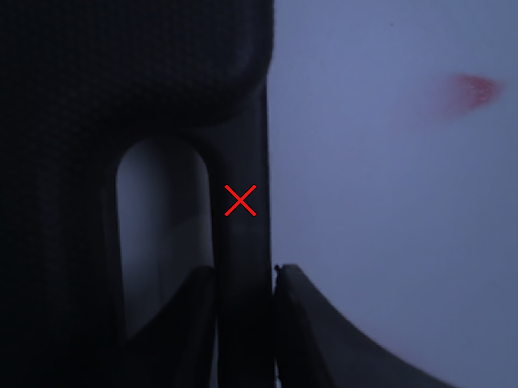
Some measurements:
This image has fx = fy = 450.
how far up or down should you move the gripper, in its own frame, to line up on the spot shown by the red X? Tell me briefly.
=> Target offset 37 millimetres up.
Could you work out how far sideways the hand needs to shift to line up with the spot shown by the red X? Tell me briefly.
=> Roughly 2 millimetres to the left.
